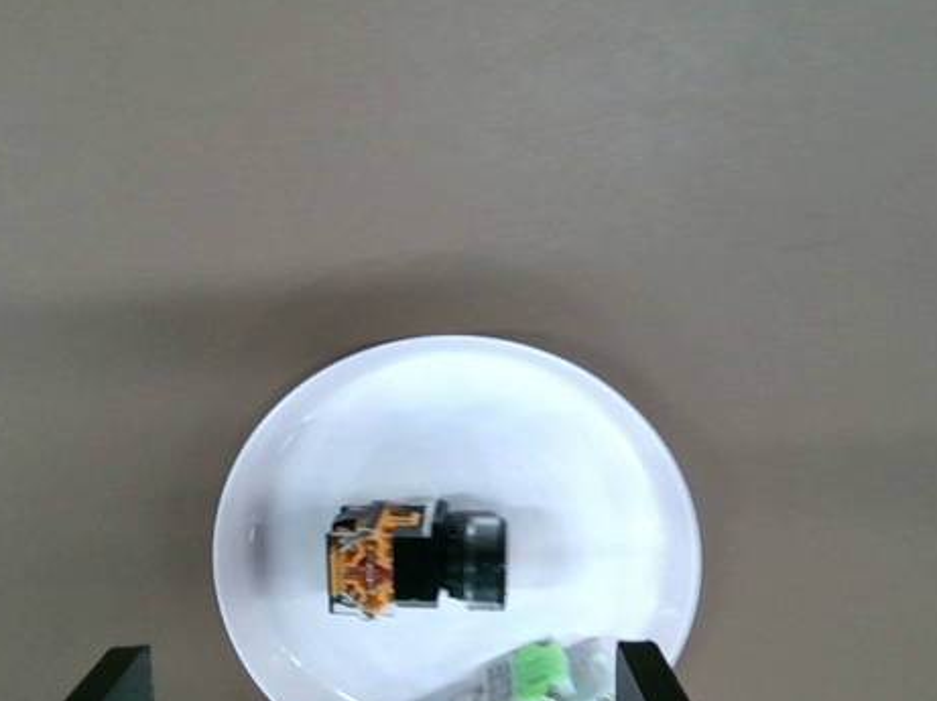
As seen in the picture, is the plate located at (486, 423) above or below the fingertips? above
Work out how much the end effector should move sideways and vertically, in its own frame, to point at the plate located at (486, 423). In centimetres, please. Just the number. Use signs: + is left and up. [-3.2, 2.3]
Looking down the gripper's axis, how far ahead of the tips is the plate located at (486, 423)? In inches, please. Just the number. 5.6
